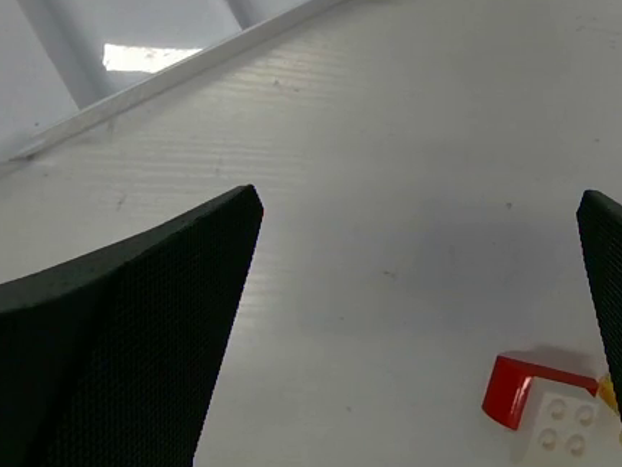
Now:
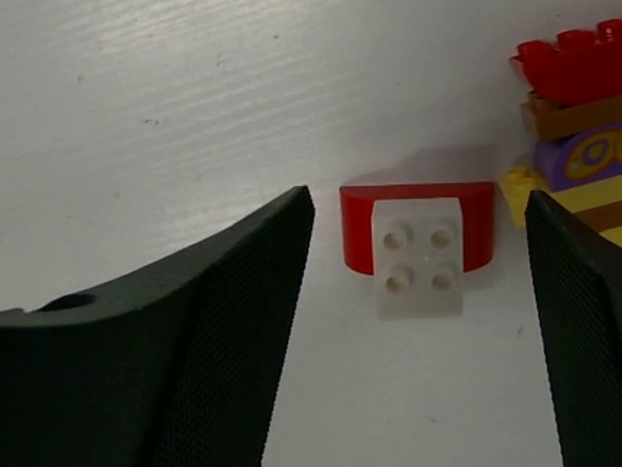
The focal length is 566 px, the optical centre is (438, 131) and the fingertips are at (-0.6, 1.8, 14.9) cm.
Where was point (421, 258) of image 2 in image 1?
[568, 429]
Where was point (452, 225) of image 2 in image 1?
[586, 410]
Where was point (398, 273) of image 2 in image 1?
[549, 435]
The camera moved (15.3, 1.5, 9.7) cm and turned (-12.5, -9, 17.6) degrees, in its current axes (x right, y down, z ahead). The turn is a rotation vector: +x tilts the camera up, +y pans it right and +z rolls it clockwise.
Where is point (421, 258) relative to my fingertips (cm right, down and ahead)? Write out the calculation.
Match in image 1: (568, 429)
Lens distortion: small
With the camera's turn undone = (568, 429) rotated by (12.5, 9, -17.6) degrees = (716, 236)
Disparity in x = 716 - 421 = 295 px
Pixels from centre = 716 - 438 = 278 px
Depth = (focal length · move right - pixels from centre · move ahead) / disparity = (566 · 15.3 - 278 · 9.7) / 295 = (8659.8 - 2696.6) / 295 = 5963.2 / 295 = 20.2 cm
Right of the camera = (x - centre x) · depth / focal length = (421 - 438) · 20.2 / 566 = -0.6 cm
Down from the camera = (y - centre y) · depth / focal length = (258 - 131) · 20.2 / 566 = 4.5 cm
From the fingertips = (right, down, depth) - fingertips = (-0.6, 4.5, 20.2) - (-0.6, 1.8, 14.9) = (0.0, 2.7, 5.3) cm
Would the fingertips close on that exact spot? no
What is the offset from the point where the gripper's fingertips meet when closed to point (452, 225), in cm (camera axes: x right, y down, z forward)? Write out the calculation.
Match in image 1: (586, 410)
Lens distortion: small
With the camera's turn undone = (586, 410) rotated by (12.5, 9, -17.6) degrees = (731, 214)
Disparity in x = 731 - 452 = 279 px
Pixels from centre = 731 - 438 = 293 px
Depth = (focal length · move right - pixels from centre · move ahead) / disparity = (566 · 15.3 - 293 · 9.7) / 279 = (8659.8 - 2842.1) / 279 = 5817.7 / 279 = 20.9 cm
Right of the camera = (x - centre x) · depth / focal length = (452 - 438) · 20.9 / 566 = 0.5 cm
Down from the camera = (y - centre y) · depth / focal length = (225 - 131) · 20.9 / 566 = 3.5 cm
From the fingertips = (right, down, depth) - fingertips = (0.5, 3.5, 20.9) - (-0.6, 1.8, 14.9) = (1.1, 1.7, 6.0) cm
Would the fingertips close on that exact spot? no
